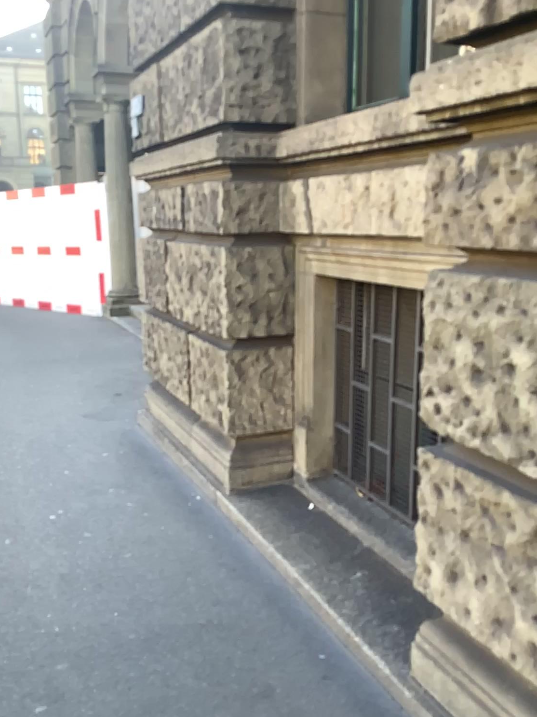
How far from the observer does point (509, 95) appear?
1.70 meters

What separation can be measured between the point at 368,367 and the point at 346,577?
955 mm

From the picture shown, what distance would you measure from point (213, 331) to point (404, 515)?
4.43ft

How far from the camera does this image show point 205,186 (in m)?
3.93

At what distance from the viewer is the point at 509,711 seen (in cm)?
190

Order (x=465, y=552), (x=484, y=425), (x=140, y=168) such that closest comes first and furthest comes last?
(x=484, y=425) < (x=465, y=552) < (x=140, y=168)

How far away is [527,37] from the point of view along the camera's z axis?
1.63m

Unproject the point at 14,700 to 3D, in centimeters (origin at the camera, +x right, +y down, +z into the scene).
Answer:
(-81, 109, 238)

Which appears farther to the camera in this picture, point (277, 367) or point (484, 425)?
point (277, 367)

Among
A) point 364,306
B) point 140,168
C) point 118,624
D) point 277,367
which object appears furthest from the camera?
point 140,168

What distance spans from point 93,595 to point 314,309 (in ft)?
5.36

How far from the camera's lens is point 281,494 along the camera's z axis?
379cm

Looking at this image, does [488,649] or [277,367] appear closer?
[488,649]

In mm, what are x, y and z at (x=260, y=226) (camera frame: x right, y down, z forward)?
(-42, -649, 3722)

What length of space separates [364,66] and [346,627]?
8.90 ft

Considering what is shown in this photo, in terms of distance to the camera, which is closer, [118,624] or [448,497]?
[448,497]

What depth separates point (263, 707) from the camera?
230 centimetres

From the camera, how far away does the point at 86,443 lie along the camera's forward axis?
4931 mm

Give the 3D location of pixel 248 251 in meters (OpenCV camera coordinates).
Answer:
(-0.10, -0.53, 3.73)

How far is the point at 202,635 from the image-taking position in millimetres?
2711

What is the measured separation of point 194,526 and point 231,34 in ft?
7.70

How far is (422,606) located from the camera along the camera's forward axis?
2703 mm

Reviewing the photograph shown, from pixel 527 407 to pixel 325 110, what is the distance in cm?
230
